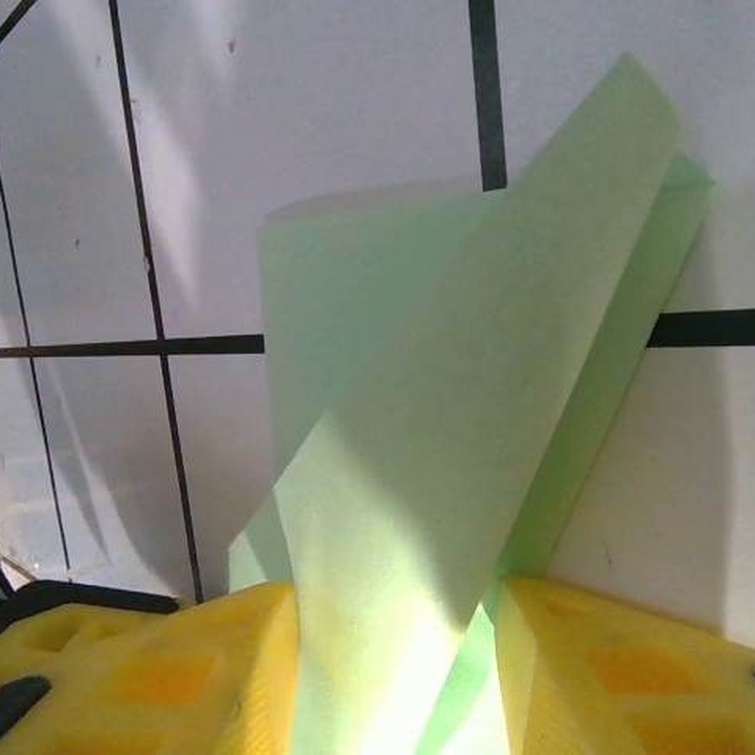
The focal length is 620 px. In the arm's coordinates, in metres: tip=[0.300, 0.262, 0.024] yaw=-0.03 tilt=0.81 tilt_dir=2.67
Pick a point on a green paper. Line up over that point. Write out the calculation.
Green paper: at (401, 491)
Going straight down, the gripper lands at: (408, 605)
Error right in the image ≈ -0.001 m
Error up in the image ≈ 0.018 m
Image right, in the arm's axes = (cos(yaw), sin(yaw)) = (cos(-0.03), sin(-0.03)) = (1.000, -0.030)
Image up, in the arm's axes = (-sin(yaw), cos(yaw)) = (0.030, 1.000)
Move = error right * image right + error up * image up = -0.001 * (1.000, -0.030) + 0.018 * (0.030, 1.000) = (0.000, 0.018) m
New position = tip + move = (0.300, 0.262) + (0.000, 0.018) = (0.300, 0.280) m
Distance to move = sqrt(0.000^2 + 0.018^2) = 0.018 m
Lined up already (within 0.02 m)? 0.018 < 0.02, so yes
